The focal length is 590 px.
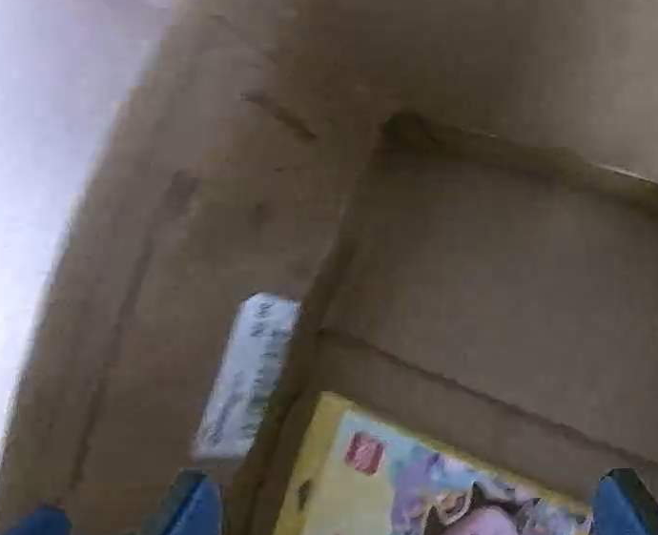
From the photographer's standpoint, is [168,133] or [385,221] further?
[385,221]

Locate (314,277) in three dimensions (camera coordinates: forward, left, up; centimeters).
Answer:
(29.0, 0.7, -0.5)

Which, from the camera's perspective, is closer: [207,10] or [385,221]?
[207,10]

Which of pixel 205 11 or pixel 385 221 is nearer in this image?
pixel 205 11

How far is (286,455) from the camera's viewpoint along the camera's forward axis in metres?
0.322

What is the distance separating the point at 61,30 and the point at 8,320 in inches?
7.95

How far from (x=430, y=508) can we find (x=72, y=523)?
6.88 inches

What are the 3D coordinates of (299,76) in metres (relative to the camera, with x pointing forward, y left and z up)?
(0.223, 0.012, 0.074)

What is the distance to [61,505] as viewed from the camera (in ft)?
0.582

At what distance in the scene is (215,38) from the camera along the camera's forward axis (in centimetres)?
18.3

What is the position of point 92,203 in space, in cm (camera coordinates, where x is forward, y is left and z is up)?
(16.6, 7.0, 2.0)

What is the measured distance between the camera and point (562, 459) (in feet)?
0.836

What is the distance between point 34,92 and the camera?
350 millimetres

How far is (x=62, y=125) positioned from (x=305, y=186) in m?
0.217

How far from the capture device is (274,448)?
31.4 cm

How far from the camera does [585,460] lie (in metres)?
0.249

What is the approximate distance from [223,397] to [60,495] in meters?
0.090

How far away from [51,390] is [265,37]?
137 mm

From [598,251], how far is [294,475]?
20.2 cm

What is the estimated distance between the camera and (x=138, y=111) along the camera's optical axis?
169 millimetres

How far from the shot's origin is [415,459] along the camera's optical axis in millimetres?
288
